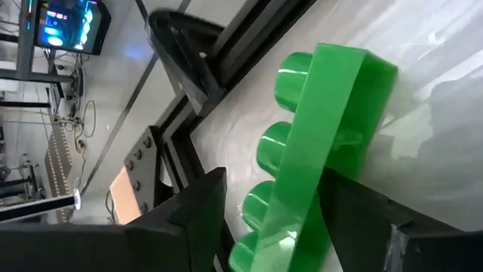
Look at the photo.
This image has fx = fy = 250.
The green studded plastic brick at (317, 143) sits 0.034 m from the gripper's fingertips.
